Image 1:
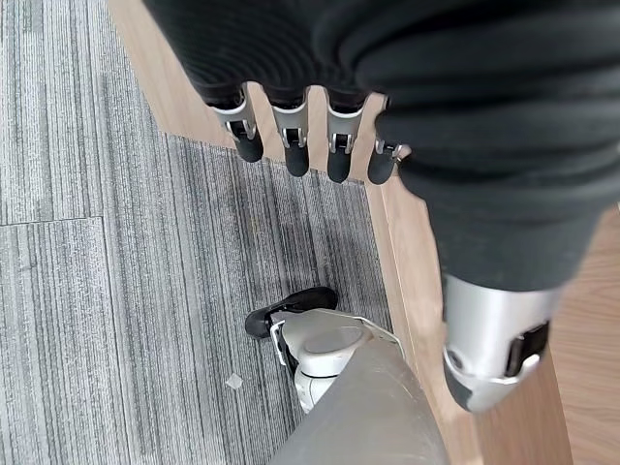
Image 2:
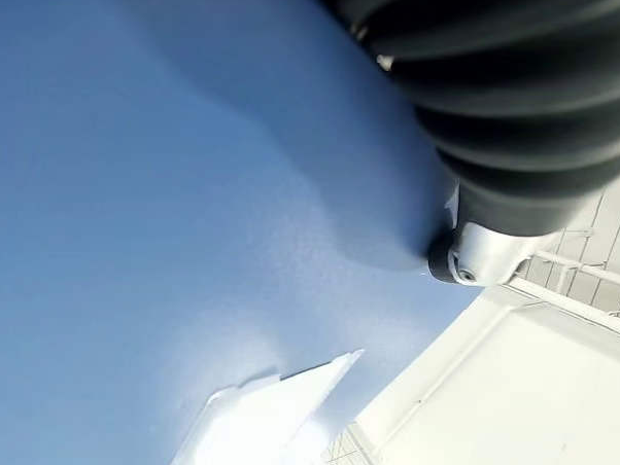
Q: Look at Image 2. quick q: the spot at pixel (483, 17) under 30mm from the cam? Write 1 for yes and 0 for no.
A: 0
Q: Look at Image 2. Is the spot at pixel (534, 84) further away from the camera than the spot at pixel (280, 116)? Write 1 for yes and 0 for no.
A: 0
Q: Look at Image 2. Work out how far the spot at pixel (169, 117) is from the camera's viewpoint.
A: 64mm.
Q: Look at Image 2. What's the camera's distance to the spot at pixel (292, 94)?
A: 72mm.
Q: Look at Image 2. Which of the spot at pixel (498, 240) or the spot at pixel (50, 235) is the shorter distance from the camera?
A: The spot at pixel (50, 235).
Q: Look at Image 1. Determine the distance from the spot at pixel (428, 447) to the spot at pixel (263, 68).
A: 143mm.
